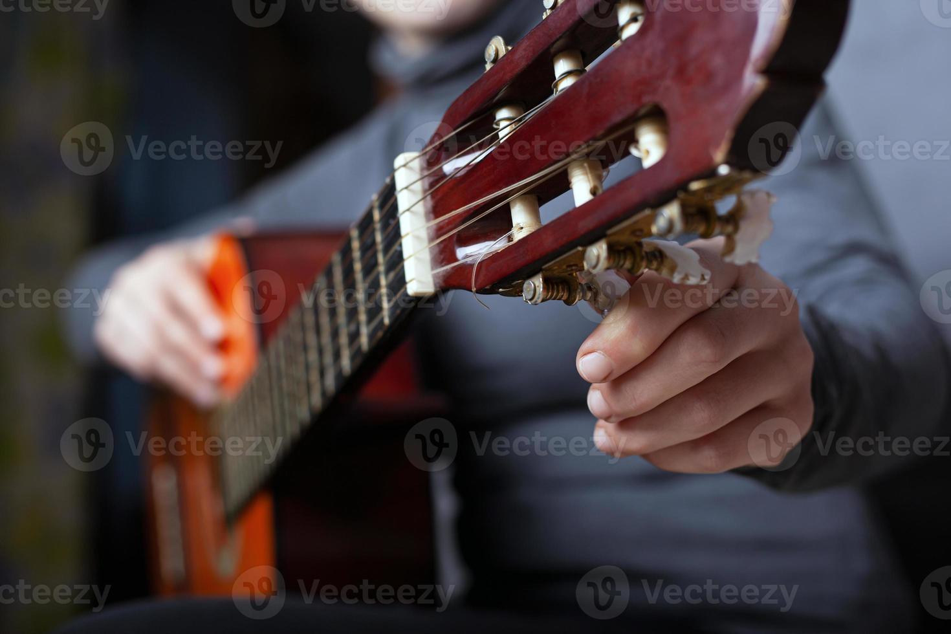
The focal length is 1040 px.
> What size is the fret wire at (380, 257) along its longest edge, in mm? Answer in a sentence.
I'd say 57 mm.
> The fret wire at (380, 257) and the tuning peg at (647, 259): which one is nearer to the camera? Answer in a sentence.
It's the tuning peg.
> What's the actual width across the fret wire at (380, 257), in mm? Tell me briefly.
Somewhere near 3 mm.
